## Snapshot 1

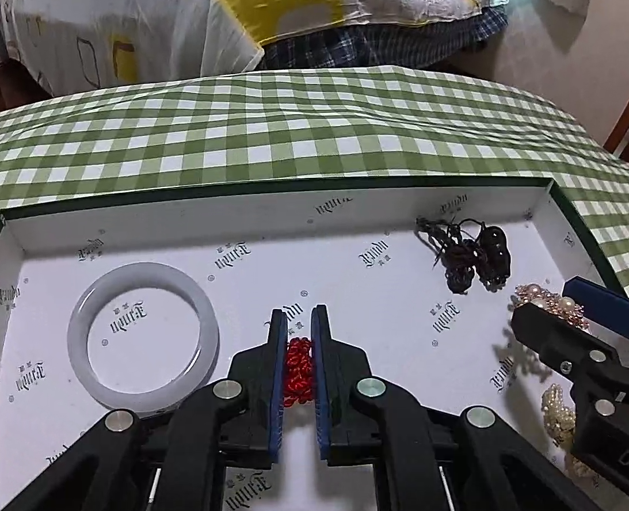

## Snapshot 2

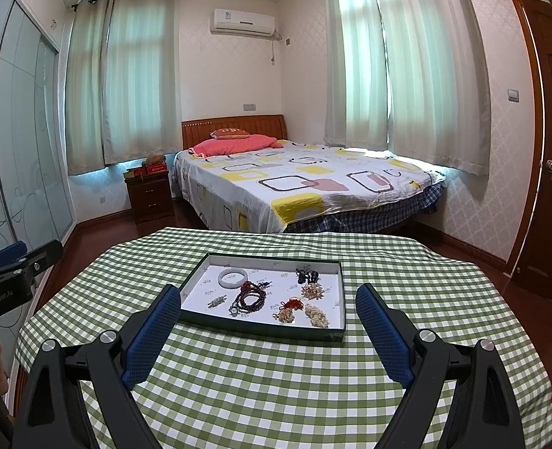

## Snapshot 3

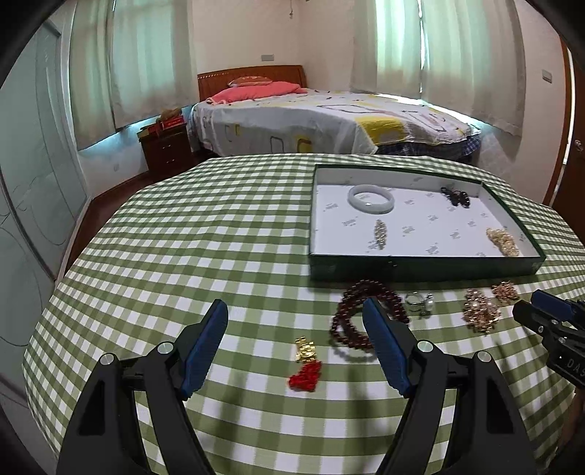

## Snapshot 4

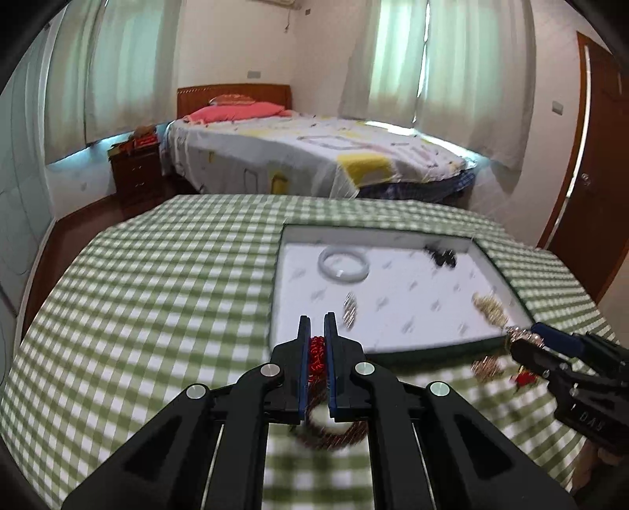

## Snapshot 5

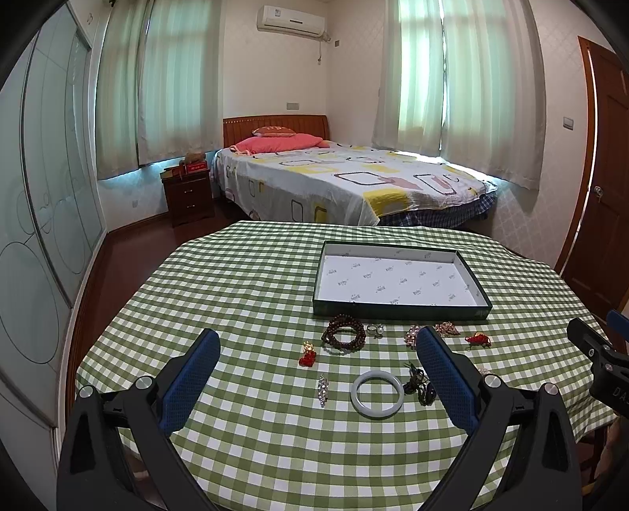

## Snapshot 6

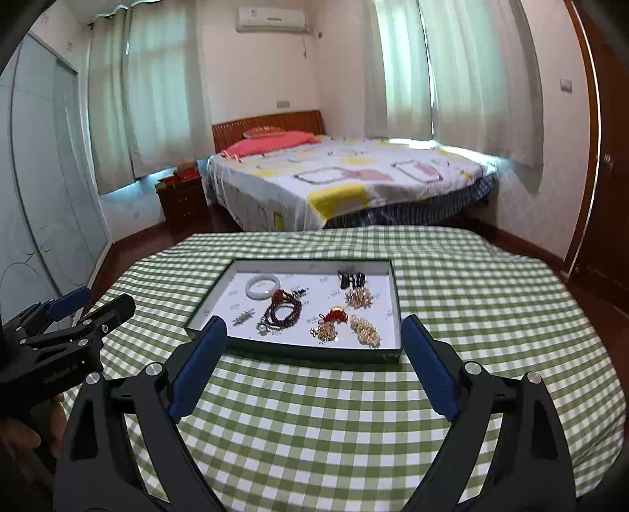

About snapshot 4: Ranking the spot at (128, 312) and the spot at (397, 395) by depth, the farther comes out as the spot at (128, 312).
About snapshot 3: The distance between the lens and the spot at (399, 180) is 0.337 meters.
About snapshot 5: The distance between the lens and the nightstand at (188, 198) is 1.989 meters.
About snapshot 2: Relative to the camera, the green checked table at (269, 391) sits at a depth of 0.284 meters.
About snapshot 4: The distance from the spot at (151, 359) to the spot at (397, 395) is 0.232 meters.
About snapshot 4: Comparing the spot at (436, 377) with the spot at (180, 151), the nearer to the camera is the spot at (436, 377).
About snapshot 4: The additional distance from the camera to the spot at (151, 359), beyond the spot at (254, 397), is 0.122 meters.
